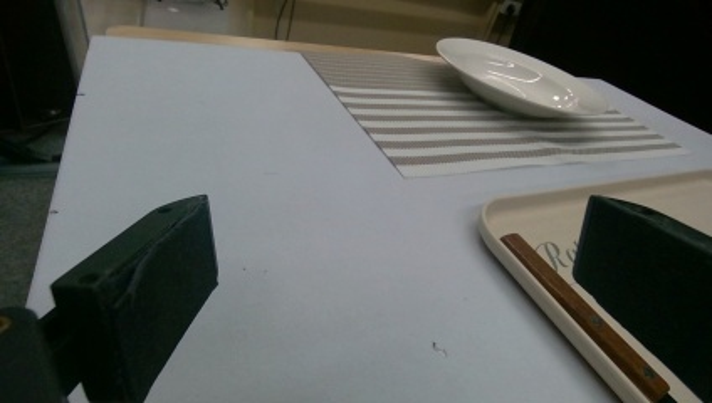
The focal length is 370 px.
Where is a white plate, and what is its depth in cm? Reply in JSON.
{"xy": [518, 83], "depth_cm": 49.9}
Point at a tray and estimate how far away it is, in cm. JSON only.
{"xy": [543, 215], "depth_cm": 26.3}
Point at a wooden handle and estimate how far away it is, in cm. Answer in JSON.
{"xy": [623, 356], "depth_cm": 16.3}
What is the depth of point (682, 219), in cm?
31.5
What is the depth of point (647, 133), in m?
0.495
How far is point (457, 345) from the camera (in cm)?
16.8
